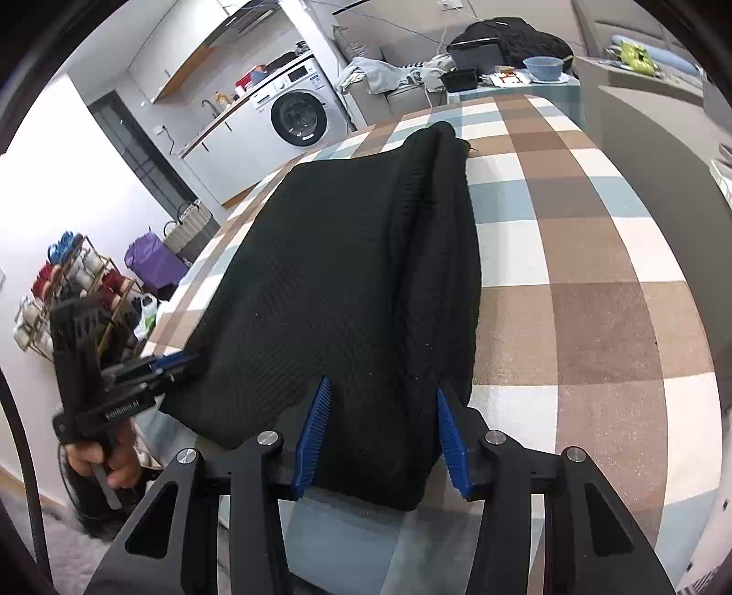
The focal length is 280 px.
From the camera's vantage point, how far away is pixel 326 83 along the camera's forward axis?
4.793 ft

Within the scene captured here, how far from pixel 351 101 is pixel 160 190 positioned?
2125 millimetres

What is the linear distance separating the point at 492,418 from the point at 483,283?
86 millimetres

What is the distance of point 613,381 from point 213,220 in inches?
73.77

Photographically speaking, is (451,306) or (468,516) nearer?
(468,516)

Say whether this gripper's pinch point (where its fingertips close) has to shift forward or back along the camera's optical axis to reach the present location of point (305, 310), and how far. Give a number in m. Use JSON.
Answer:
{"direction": "forward", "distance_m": 0.057}

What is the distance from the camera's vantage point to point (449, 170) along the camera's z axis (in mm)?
197

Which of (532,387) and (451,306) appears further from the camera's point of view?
(451,306)

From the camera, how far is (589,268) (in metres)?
0.14

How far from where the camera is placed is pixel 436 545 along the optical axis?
0.10m

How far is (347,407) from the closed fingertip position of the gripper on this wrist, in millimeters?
17

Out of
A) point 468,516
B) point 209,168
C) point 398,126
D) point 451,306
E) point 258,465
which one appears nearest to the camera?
point 258,465

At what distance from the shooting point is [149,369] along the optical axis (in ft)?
0.59

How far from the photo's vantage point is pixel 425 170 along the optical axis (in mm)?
198

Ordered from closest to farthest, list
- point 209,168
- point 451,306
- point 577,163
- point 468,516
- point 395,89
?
1. point 468,516
2. point 451,306
3. point 577,163
4. point 395,89
5. point 209,168

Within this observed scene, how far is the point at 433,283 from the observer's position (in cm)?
15.0

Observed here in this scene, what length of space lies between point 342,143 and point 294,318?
1.654 feet

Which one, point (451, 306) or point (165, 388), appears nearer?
point (451, 306)

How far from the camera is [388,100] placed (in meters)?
1.36

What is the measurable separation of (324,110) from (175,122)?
1969mm

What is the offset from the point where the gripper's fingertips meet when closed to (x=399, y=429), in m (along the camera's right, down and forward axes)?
(0.009, 0.015, -0.010)

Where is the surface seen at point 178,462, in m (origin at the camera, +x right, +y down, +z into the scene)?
(-0.057, 0.042, 0.057)

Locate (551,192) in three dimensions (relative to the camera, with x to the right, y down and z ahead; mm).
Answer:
(151, -106, 191)

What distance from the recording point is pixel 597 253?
13.8 centimetres

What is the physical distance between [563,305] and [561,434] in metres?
0.07

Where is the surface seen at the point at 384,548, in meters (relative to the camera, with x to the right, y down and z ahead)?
(0.004, 0.115, 0.103)

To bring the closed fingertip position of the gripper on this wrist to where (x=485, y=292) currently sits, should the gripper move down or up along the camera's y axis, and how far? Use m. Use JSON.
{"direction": "up", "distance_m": 0.051}
